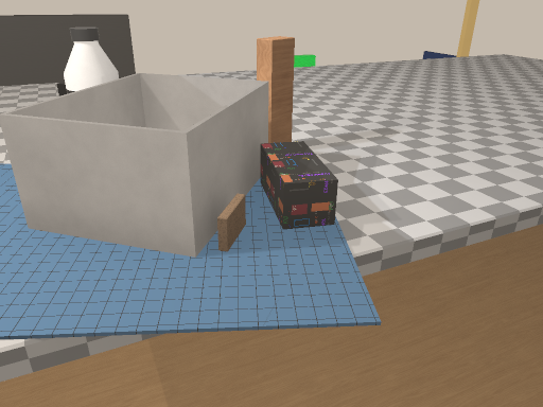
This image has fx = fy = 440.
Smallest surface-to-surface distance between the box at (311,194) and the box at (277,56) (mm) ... 93 millimeters
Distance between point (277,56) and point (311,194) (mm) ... 234 millimeters
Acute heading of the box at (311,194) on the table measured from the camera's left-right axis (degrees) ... 78°
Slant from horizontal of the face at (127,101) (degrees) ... 90°
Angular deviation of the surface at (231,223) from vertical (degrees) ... 0°
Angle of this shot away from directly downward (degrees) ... 64°
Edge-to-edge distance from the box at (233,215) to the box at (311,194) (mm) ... 33 millimeters
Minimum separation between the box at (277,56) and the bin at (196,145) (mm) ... 49 millimeters
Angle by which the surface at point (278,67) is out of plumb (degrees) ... 0°
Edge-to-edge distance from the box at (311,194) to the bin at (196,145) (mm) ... 5 millimeters
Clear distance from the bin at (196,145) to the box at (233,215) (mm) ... 14 millimeters
